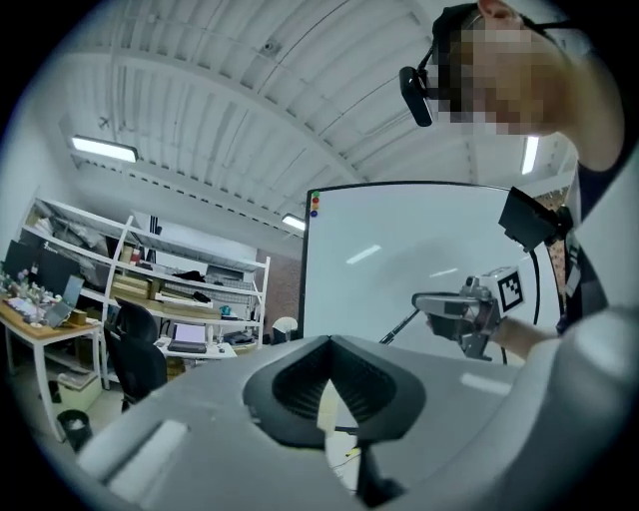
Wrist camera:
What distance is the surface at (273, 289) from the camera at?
Approximately 5.19 m
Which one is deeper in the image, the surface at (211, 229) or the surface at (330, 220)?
The surface at (211, 229)
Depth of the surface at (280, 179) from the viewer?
Approximately 1.87 m
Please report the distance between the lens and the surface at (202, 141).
Approximately 1.19 m
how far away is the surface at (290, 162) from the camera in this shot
Approximately 1.62 m
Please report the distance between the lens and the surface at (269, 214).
Approximately 2.51 m
